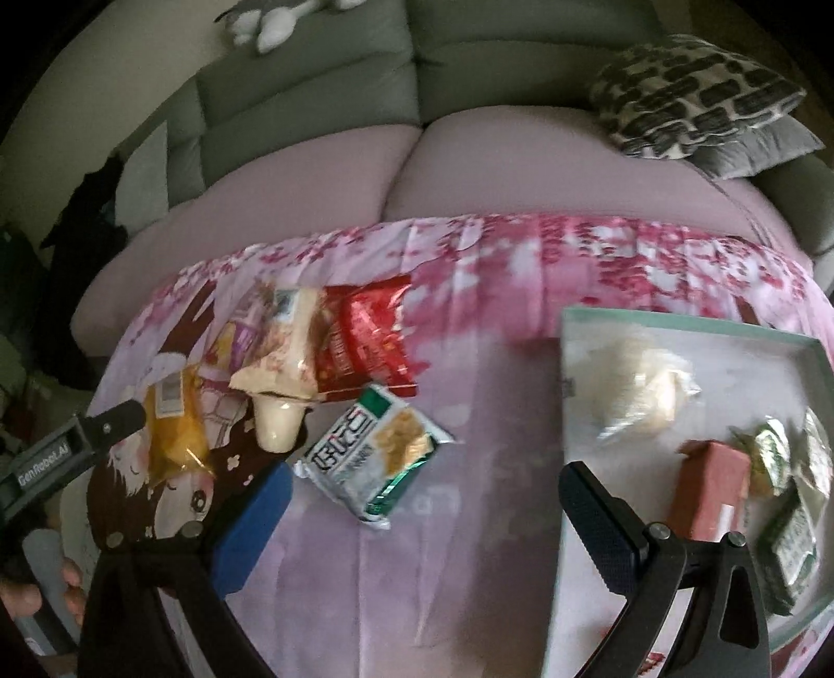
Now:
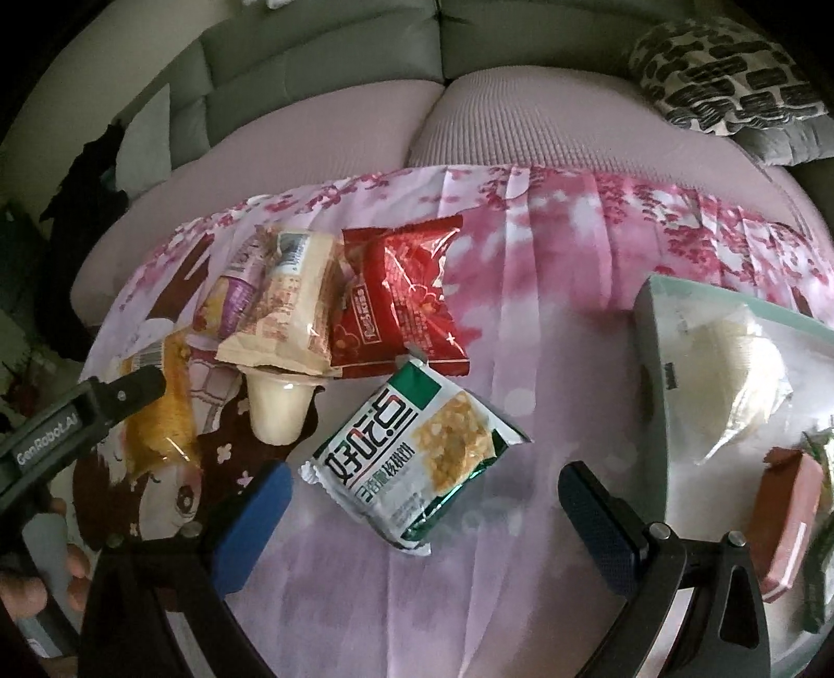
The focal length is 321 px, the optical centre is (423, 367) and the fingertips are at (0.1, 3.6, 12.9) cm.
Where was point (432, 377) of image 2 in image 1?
[386, 396]
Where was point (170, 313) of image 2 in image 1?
[181, 348]
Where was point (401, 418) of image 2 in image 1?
[365, 426]
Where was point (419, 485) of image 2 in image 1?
[377, 472]
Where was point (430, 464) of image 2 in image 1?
[385, 457]
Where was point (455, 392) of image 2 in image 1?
[402, 407]
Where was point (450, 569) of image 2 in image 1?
[406, 541]
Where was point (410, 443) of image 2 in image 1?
[371, 443]
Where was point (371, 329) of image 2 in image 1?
[345, 364]
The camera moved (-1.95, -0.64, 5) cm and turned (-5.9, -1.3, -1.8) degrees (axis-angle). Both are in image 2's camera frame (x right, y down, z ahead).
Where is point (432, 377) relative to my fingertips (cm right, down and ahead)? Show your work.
Match in image 1: (386, 396)
Lens distortion: small
Corrected for the turn = (386, 396) rotated by (5.9, 1.3, 1.8) degrees = (393, 362)
Disparity in x = 393 - 432 = -39 px
Pixels from centre = 393 - 423 = -30 px
Depth = (focal length * move right - pixels from centre * move ahead) / disparity = (321 * (-1.95) - (-30) * 5) / (-39) = (-625.95 - (-150)) / (-39) = -475.95 / (-39) = 12.2 cm
Right of the camera = (x - centre x) * depth / focal length = (432 - 423) * 12.2 / 321 = 0.3 cm
Down from the camera = (y - centre y) * depth / focal length = (377 - 367) * 12.2 / 321 = 0.4 cm
Offset = (right, down, depth) - fingertips = (0.3, 0.4, 12.2) - (0.1, 3.6, 12.9) = (0.2, -3.2, -0.7) cm
Would closing now pinch that exact spot? no
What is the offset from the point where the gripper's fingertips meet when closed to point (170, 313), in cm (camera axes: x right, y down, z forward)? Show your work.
Match in image 1: (181, 348)
Lens distortion: too large to triangulate
Estimated depth ≈ 22.3 cm
Right of the camera ≈ -23.2 cm
Down from the camera ≈ -5.0 cm
Offset = (right, down, depth) - fingertips = (-23.2, -5.0, 22.3) - (0.1, 3.6, 12.9) = (-23.3, -8.6, 9.4) cm
Would closing now pinch that exact spot? no
